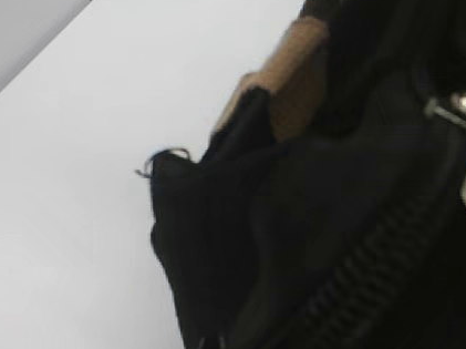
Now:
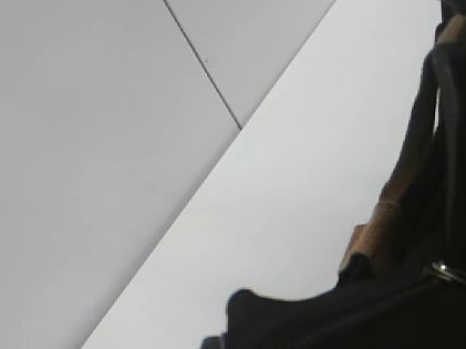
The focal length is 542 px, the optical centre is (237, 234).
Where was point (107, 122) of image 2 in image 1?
out of view
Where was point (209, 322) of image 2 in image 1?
[7, 235]
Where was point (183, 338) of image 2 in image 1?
out of view
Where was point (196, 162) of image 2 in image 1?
[5, 28]
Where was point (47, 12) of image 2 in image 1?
out of view
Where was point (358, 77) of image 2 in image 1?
out of view
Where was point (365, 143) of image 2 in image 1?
[224, 31]
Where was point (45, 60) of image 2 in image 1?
out of view
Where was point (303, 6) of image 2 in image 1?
out of view
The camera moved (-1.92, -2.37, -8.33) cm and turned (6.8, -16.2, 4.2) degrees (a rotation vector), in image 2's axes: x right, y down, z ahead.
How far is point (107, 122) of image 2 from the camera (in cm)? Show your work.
Match in image 1: out of view, so can't triangulate
Depth ≈ 48.4 cm
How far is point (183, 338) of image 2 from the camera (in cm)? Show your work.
Match in image 1: out of view, so can't triangulate
Depth ≈ 47.0 cm
